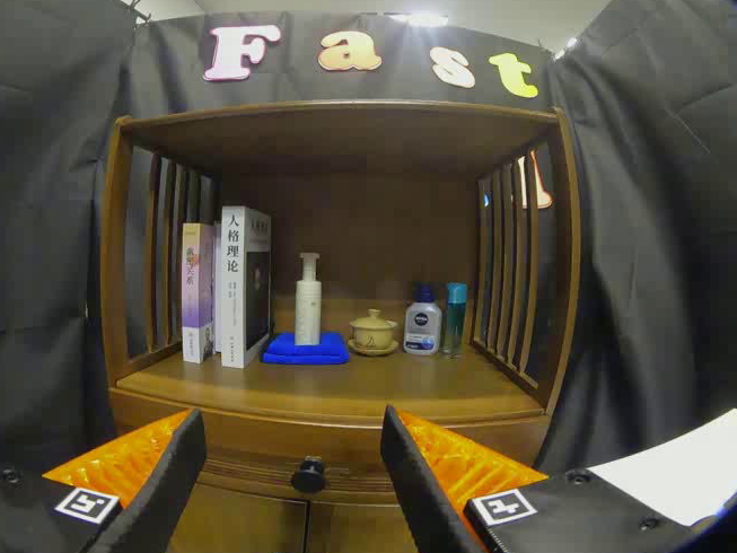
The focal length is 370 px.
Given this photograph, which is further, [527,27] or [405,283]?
[527,27]

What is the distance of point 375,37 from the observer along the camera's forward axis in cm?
91.1

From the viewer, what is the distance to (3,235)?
1.695 ft

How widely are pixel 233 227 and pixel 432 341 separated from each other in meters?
0.315

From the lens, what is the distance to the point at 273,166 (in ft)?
1.738

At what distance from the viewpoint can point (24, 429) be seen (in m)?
0.489

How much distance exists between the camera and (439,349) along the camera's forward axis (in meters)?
0.509

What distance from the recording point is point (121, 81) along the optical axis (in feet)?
2.608

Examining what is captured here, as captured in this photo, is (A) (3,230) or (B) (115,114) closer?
(A) (3,230)

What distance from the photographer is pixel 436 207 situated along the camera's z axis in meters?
0.590

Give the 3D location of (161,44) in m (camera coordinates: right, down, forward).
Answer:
(-0.605, -0.850, 0.803)

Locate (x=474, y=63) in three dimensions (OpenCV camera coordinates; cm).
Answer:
(37.0, -75.1, 94.8)

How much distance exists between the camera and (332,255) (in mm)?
590

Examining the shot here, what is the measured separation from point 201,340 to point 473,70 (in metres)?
1.119

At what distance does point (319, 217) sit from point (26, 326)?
720 mm

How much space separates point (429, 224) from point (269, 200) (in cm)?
26.9

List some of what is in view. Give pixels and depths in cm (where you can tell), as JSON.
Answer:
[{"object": "folded blue cloth", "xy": [305, 350], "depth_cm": 44.1}, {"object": "closed drawer", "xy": [295, 451]}, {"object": "blue cap", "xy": [426, 293], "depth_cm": 53.0}, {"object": "wooden cabinet", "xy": [340, 480]}, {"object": "desk", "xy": [340, 389]}]
